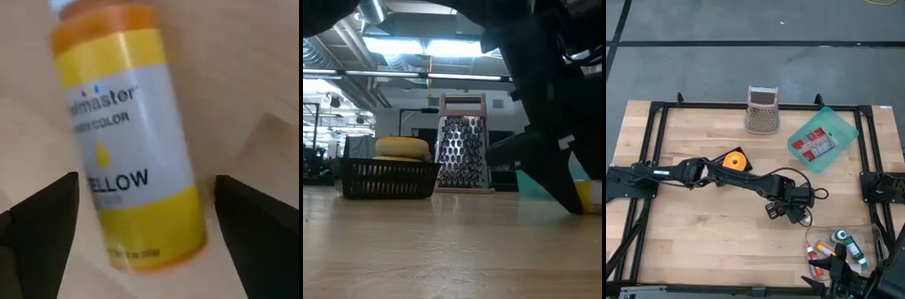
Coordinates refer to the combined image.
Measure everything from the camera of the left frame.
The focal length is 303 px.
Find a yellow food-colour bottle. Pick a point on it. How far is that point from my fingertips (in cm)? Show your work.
Where the fingertips would meet: at (146, 187), depth ≈ 11.0 cm
Yellow food-colour bottle: at (125, 131), depth ≈ 7.8 cm
Forward = object depth - fingertip depth = 7.8 - 11.0 = -3.2 cm
Right of the fingertips ≈ -0.8 cm
Down from the fingertips ≈ -2.0 cm
Straight-line distance = √(forward² + right² + down²) = √((-3.2)² + (-0.8)² + (-2.0)²) = 3.9 cm
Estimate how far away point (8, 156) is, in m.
0.137
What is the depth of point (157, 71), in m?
0.079
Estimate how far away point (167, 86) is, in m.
0.082
